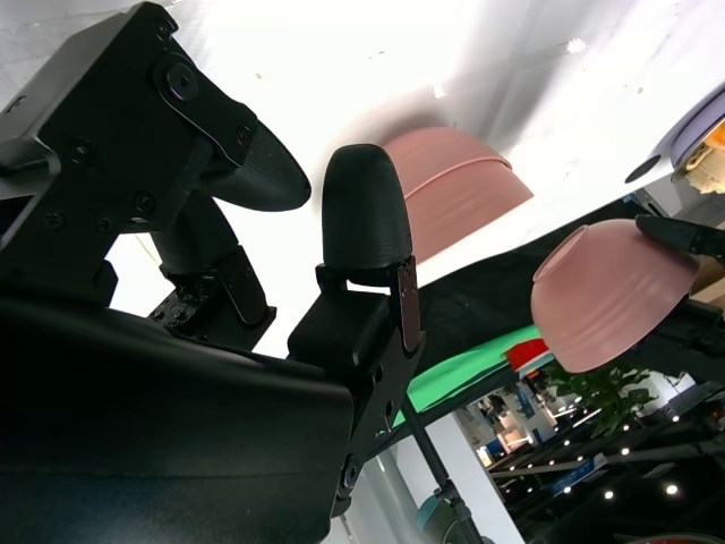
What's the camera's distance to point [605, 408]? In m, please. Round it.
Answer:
3.7 m
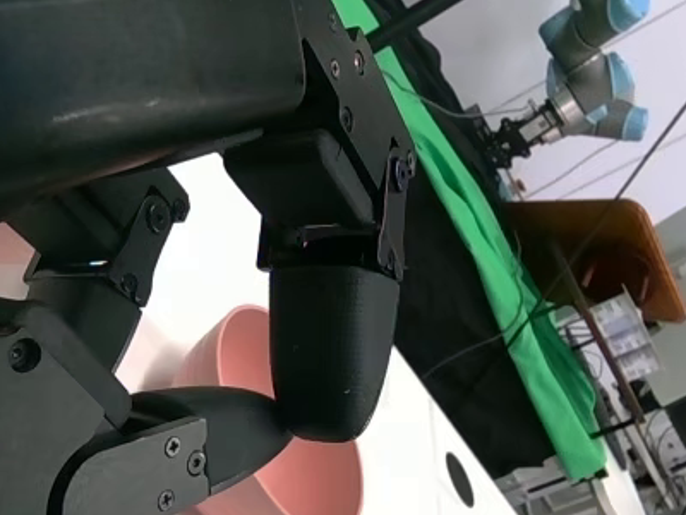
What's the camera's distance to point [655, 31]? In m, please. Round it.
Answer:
2.0 m
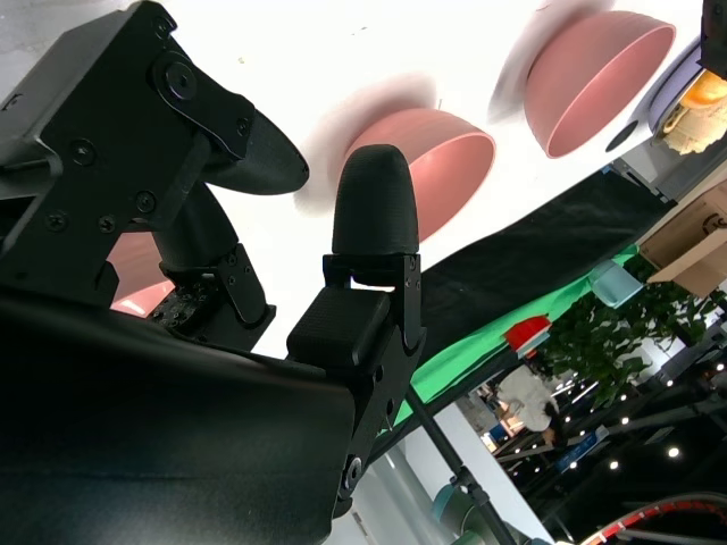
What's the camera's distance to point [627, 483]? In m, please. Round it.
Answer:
4.6 m
